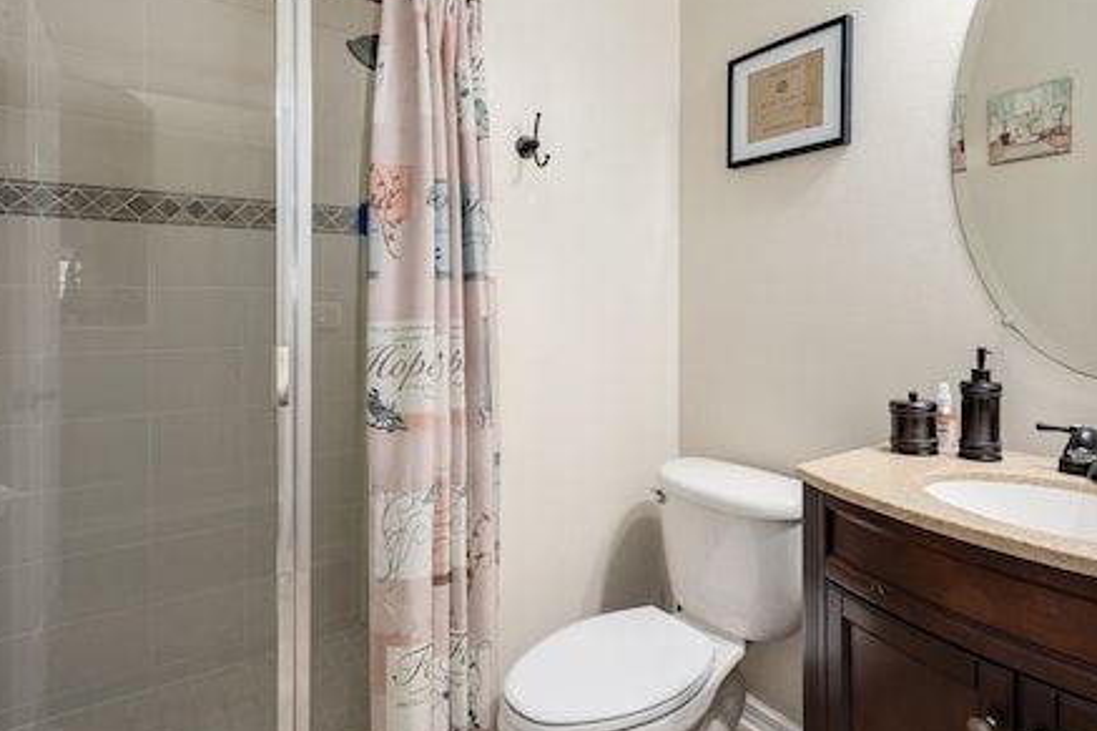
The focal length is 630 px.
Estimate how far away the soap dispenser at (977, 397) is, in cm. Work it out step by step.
Edge pixels: (980, 346), (978, 461)
Actual size ~ 21.5 cm
Apparent size = sqrt((980 - 978)**2 + (461 - 346)**2) = 115 px
Distance = focal length * actual size / apparent size = 630 * 21.5 / 115 = 117.8 cm
